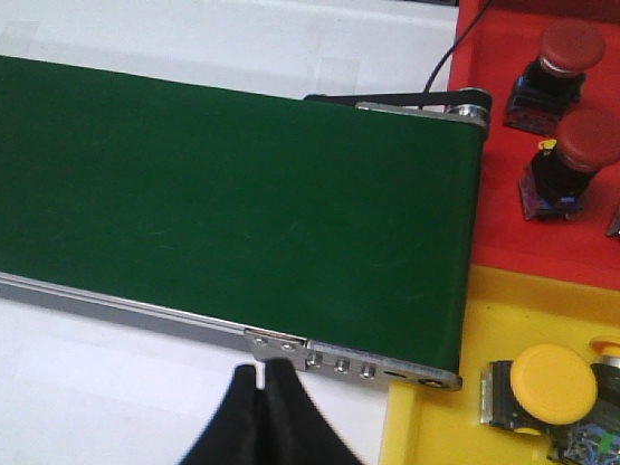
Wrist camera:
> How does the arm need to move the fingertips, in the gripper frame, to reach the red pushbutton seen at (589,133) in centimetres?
Right 17.9 centimetres / up 2.8 centimetres / forward 20.6 centimetres
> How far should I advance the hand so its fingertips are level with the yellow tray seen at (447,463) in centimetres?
15.6 centimetres
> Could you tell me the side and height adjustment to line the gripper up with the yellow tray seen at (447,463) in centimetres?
Right 10.6 centimetres / down 15.3 centimetres
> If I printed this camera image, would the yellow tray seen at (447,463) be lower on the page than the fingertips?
Yes
